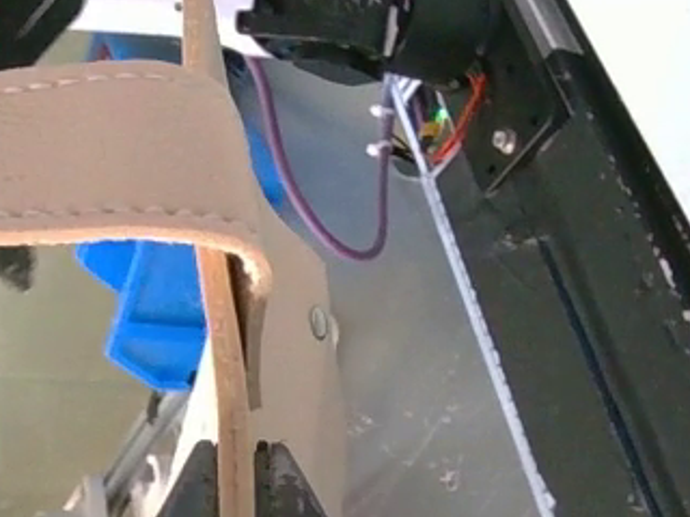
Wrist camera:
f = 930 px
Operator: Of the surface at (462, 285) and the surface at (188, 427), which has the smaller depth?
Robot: the surface at (462, 285)
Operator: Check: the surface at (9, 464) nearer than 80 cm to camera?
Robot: no
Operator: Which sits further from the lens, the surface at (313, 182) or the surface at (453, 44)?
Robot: the surface at (313, 182)
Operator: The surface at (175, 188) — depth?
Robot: 11.4 cm
